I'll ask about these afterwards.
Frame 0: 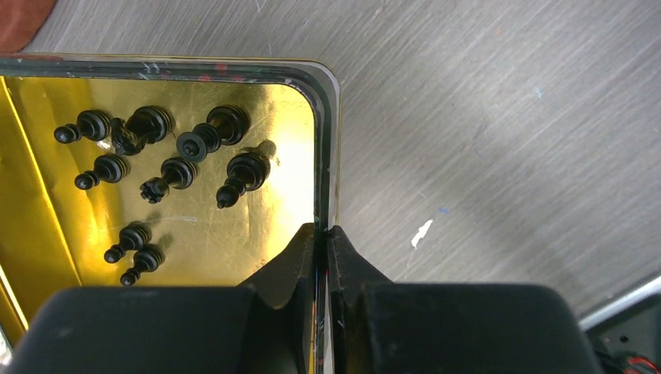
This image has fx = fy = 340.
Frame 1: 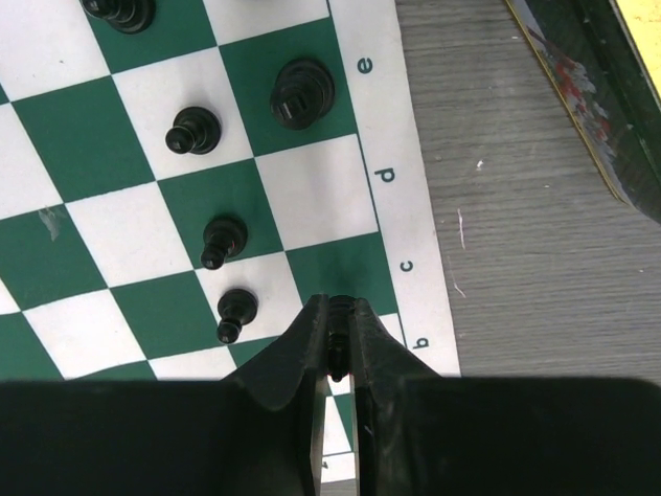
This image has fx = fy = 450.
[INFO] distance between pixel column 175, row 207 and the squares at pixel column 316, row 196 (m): 0.052
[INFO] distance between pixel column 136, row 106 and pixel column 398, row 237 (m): 0.102
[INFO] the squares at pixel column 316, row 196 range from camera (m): 0.165
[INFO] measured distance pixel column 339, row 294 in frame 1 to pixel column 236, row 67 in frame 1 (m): 0.091
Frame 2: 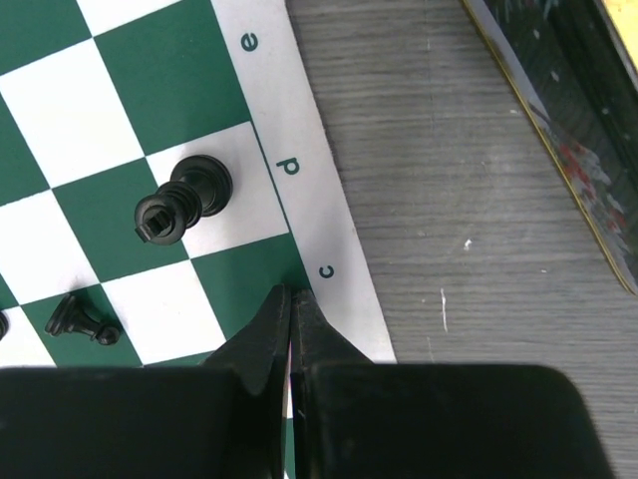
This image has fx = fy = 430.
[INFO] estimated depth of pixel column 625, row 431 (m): 0.161
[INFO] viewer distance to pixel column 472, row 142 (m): 0.129
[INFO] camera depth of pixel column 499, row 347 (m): 0.152
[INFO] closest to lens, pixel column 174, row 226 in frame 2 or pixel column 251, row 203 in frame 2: pixel column 174, row 226 in frame 2
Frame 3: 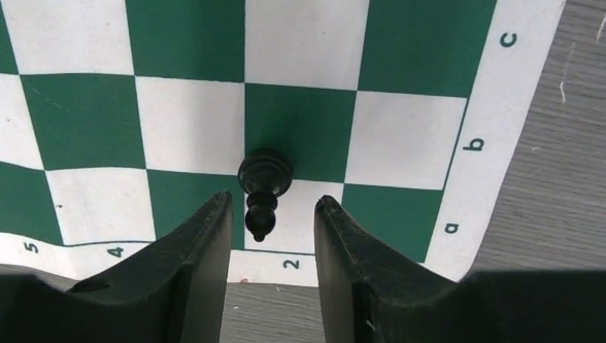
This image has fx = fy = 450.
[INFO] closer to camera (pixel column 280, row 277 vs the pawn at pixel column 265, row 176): pawn at pixel column 265, row 176
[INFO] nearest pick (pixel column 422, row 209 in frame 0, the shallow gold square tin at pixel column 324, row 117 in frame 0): shallow gold square tin at pixel column 324, row 117 in frame 0
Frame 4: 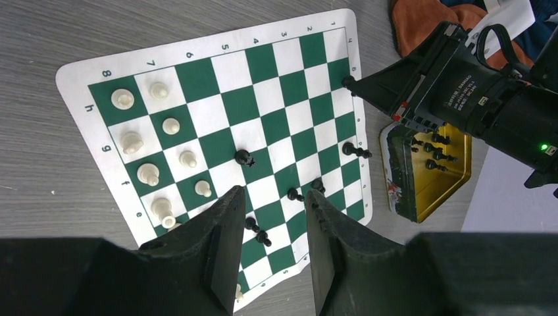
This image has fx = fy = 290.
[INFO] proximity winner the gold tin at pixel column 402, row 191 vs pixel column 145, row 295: pixel column 145, row 295
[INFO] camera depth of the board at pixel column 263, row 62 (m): 0.315
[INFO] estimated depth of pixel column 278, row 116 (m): 0.342
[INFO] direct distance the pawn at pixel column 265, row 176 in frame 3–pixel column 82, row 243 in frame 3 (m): 0.088
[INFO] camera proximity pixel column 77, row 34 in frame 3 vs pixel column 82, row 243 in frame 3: pixel column 77, row 34 in frame 3
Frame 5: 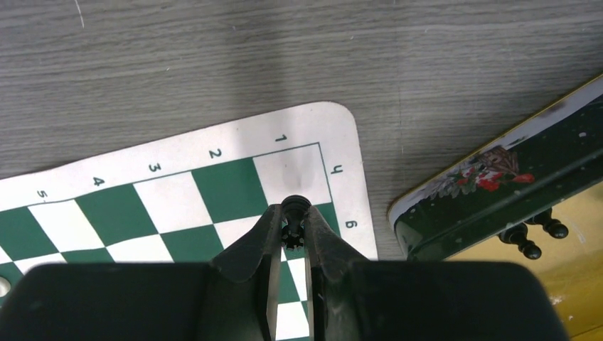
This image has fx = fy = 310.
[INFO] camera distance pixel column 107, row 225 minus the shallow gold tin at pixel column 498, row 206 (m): 0.065
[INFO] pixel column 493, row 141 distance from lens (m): 0.158
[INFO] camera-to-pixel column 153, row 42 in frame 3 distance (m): 0.138
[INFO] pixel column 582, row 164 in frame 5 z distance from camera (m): 0.117
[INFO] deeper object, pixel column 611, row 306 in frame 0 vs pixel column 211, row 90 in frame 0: pixel column 611, row 306 in frame 0
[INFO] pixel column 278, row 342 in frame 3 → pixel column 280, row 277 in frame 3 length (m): 0.046
